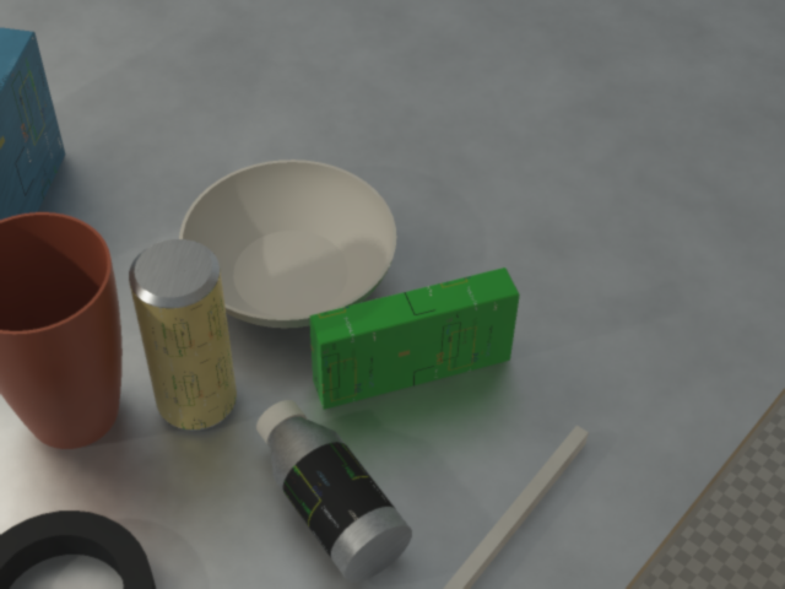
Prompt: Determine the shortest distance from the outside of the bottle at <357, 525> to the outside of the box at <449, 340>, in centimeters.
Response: 2.1 cm

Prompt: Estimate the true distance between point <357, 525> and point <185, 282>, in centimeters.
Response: 17.2 cm

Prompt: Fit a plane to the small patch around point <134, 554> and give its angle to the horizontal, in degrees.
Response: 0°

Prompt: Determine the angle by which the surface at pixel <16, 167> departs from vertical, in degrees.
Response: 0°

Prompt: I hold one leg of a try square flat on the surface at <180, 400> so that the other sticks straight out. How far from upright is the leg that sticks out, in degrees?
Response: 90°

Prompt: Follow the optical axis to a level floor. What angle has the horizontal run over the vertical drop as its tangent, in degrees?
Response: 40°

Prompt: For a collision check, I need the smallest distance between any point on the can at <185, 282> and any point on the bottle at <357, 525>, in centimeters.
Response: 3.1 cm

